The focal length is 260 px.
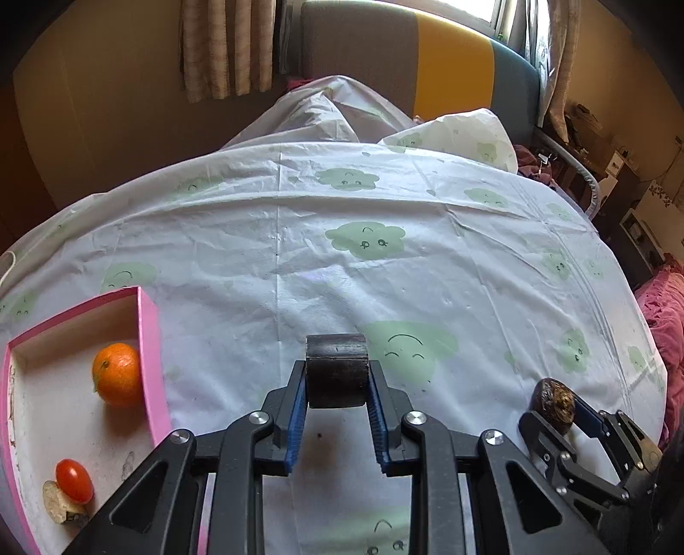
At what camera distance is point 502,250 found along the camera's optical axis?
0.227 meters

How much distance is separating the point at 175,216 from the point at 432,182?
284 millimetres

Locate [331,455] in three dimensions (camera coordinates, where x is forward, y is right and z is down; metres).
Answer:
(0.125, -0.002, 0.086)

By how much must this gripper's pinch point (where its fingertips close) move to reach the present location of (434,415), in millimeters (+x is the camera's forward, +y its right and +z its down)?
(10, 60, 36)

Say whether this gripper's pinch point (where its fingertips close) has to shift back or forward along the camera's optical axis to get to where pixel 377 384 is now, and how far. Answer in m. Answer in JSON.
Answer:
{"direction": "back", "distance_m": 0.035}

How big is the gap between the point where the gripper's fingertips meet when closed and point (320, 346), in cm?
2.3

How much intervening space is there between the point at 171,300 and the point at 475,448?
0.659 feet

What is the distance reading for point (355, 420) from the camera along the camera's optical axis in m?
0.137

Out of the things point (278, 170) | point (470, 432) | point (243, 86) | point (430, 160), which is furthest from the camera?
point (243, 86)

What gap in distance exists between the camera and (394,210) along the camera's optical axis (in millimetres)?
238

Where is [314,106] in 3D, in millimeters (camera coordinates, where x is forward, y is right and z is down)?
(433, -44, -392)

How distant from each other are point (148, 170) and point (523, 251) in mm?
1254

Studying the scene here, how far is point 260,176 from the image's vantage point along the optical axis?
0.820ft

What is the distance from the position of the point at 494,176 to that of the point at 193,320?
431 millimetres

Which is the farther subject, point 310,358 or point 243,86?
point 243,86

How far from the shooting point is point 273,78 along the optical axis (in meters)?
0.645

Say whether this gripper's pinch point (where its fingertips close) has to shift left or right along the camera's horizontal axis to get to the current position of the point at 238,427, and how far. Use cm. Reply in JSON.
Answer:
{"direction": "left", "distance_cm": 2.9}

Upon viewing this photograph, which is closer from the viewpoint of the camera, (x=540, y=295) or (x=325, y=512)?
(x=325, y=512)

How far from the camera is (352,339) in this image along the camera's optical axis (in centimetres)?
11.8

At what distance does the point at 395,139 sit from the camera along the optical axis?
1.481 ft

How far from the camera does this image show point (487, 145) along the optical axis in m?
0.419

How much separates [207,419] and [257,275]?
10.6 cm

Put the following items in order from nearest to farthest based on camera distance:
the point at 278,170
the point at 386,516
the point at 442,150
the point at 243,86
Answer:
1. the point at 386,516
2. the point at 278,170
3. the point at 442,150
4. the point at 243,86

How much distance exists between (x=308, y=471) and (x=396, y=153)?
0.364 meters

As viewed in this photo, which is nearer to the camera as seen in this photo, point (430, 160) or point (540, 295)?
point (540, 295)

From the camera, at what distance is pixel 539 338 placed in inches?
6.90

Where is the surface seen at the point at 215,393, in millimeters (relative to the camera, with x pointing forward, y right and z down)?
(137, -71, 57)
